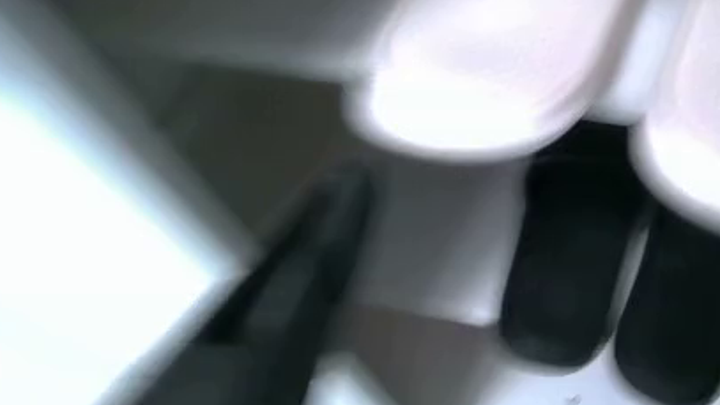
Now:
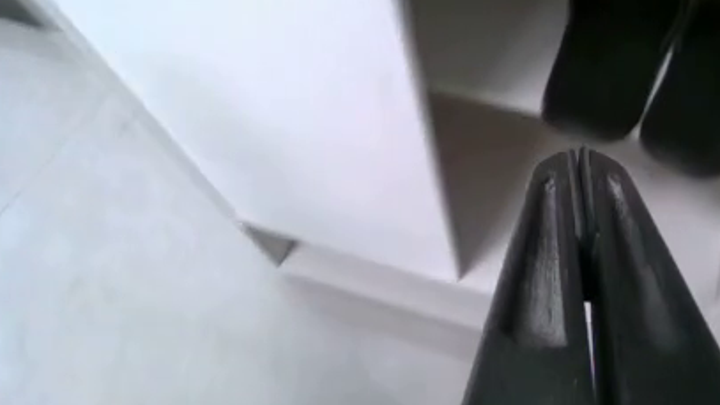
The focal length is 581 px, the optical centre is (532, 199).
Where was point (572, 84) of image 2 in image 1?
[518, 303]
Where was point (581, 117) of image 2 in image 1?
[529, 350]
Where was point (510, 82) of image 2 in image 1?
[446, 296]
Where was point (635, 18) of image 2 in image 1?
[594, 208]
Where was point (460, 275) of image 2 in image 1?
out of view
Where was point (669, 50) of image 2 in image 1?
[637, 243]
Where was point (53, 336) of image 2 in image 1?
out of view
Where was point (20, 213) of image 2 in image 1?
out of view
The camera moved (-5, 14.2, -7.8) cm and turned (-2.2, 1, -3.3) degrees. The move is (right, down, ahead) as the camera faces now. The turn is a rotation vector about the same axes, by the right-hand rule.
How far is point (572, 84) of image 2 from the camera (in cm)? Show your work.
Same point in image 1: (518, 303)
Lens distortion: small
Without the rotation = (518, 303) rotated by (2.2, -1, 3.3) degrees = (503, 279)
Parallax in y = 279 - 84 = 195 px
Pixels from centre = 279 - 199 = 80 px
Depth = (focal length * move down - pixels from centre * move ahead) / parallax = (581 * 14.2 - 80 * (-7.8)) / 195 = (8250.2 - (-624)) / 195 = 8874.2 / 195 = 45.5 cm
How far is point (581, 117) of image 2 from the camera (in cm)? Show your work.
Same point in image 1: (529, 350)
Lens distortion: small
Without the rotation = (529, 350) rotated by (2.2, -1, 3.3) degrees = (511, 326)
Parallax in y = 326 - 117 = 209 px
Pixels from centre = 326 - 199 = 127 px
Depth = (focal length * move down - pixels from centre * move ahead) / parallax = (581 * 14.2 - 127 * (-7.8)) / 209 = (8250.2 - (-990.6)) / 209 = 9240.8 / 209 = 44.2 cm
